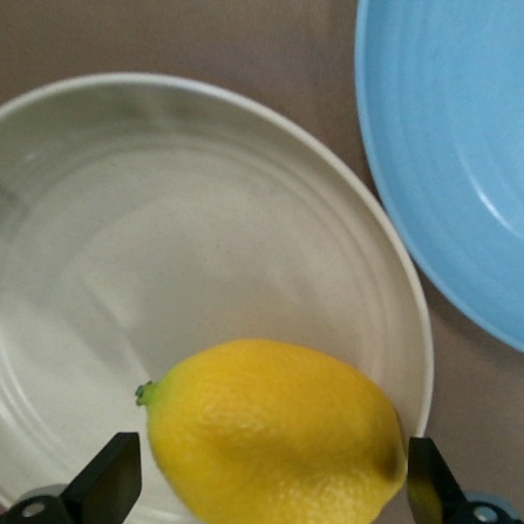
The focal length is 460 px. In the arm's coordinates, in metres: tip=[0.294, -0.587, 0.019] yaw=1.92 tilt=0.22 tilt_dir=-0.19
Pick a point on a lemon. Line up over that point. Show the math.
Lemon: pixel (279, 443)
Where the gripper would land: (275, 458)
Error right in the picture ≈ 0.007 m
Error up in the picture ≈ 0.024 m
Picture right, in the arm's axes = (cos(yaw), sin(yaw)) = (cos(1.92), sin(1.92)) = (-0.342, 0.940)
Picture up, in the arm's axes = (-sin(yaw), cos(yaw)) = (-0.940, -0.342)
Move = error right × picture right + error up × picture up = 0.007 × (-0.342, 0.940) + 0.024 × (-0.940, -0.342) = (-0.025, -0.002) m
Goal = tip + move = (0.294, -0.587) + (-0.025, -0.002) = (0.269, -0.589) m
Distance to move = √((-0.025)² + (-0.002)²) = 0.025 m
Lined up already (within 0.02 m)? 0.025 ≥ 0.02, so no
